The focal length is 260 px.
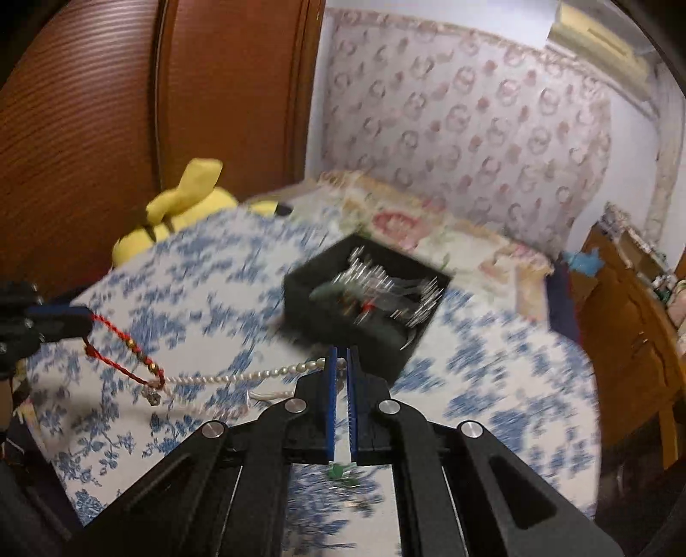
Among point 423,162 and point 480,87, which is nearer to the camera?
point 480,87

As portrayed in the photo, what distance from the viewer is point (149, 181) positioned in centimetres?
67.2

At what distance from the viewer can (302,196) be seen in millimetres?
1113

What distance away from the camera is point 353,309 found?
0.272 m

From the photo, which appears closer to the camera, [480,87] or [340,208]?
[340,208]

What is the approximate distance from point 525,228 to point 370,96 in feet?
5.215

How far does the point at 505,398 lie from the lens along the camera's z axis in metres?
0.217

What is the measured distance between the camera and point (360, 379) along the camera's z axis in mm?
95

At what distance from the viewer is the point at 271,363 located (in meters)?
0.229

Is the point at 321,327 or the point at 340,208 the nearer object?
the point at 321,327

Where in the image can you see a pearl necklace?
[240, 377]

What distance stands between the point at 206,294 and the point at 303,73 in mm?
1287

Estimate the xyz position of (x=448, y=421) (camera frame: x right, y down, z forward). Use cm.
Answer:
(9.4, 11.7, 19.9)

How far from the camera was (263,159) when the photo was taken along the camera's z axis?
43.48 inches

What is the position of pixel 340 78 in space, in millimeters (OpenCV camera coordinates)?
(-8, -1726, 1661)

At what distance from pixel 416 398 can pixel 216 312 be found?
0.725 ft

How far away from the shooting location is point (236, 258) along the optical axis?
1.125 feet

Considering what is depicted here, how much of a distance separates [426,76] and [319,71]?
88.7cm
